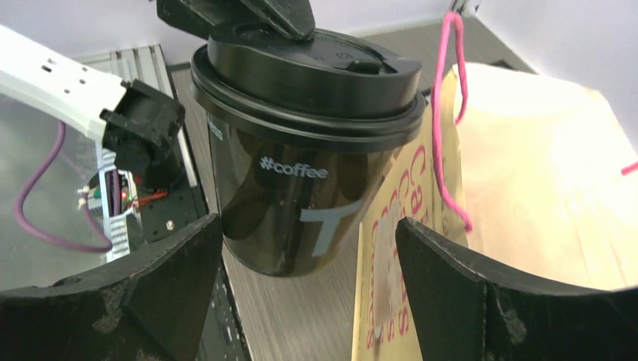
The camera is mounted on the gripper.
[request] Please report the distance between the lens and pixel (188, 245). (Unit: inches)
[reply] 4.3 inches
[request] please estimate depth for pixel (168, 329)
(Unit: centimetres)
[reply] 9.5 centimetres
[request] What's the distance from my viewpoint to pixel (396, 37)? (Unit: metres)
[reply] 0.711 metres
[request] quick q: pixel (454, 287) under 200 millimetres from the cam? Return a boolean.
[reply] True
